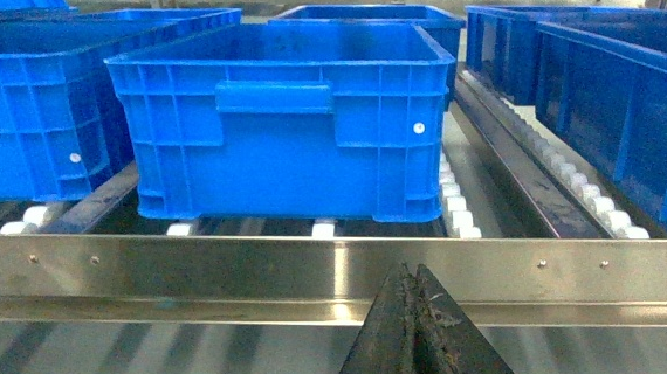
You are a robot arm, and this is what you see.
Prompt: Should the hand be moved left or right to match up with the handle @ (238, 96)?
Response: The answer is left.

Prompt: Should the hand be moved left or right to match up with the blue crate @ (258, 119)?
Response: The answer is left.

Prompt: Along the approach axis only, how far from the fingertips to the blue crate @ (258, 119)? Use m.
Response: 0.320 m in the pointing direction.

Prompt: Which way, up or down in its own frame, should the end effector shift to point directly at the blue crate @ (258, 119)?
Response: The gripper should go down.

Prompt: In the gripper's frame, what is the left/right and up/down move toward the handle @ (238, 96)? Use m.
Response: Shift 0.124 m left and 0.075 m down.

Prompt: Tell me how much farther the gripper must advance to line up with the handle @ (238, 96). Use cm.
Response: Around 31.1 cm forward.

